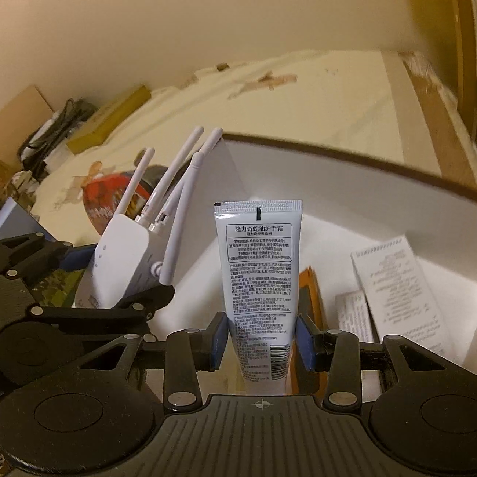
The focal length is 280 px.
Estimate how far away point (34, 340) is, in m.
0.093
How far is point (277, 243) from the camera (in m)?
0.126
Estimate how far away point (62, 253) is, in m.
0.161
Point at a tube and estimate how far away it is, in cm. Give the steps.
Location: (259, 272)
Edges: (223, 297), (298, 297)
Apparent size = 298 - 223 = 75 px
True size ≈ 3.7 cm
Depth = focal length × true size / apparent size = 280 × 3.7 / 75 = 13.8 cm
